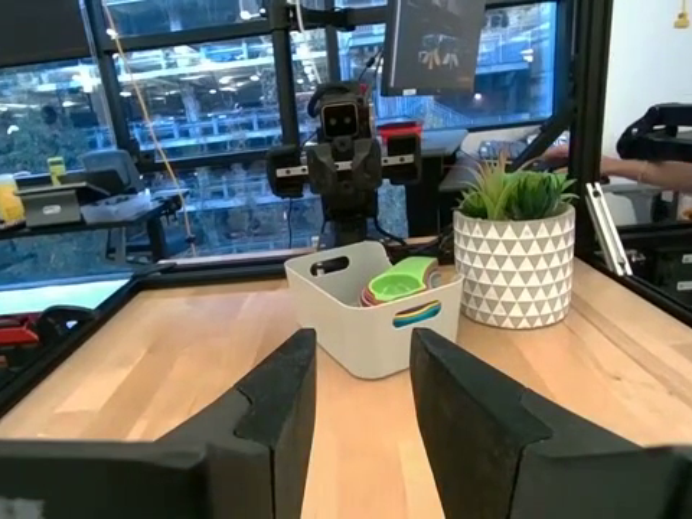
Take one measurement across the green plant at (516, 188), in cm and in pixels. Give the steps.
Physical span ≈ 10.4 cm
Edge pixels: (469, 188), (568, 188)
Span in the image = 568 − 469 = 99 px
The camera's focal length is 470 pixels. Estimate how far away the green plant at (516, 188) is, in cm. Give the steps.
Distance from the camera = focal length × physical span / span in the image = 470 × 10.4 / 99 = 49.4 cm
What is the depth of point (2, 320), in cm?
210.4
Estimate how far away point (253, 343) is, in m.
0.56
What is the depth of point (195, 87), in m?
3.31
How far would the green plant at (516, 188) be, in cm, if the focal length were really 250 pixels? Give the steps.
Distance from the camera = focal length × physical span / span in the image = 250 × 10.4 / 99 = 26.3 cm
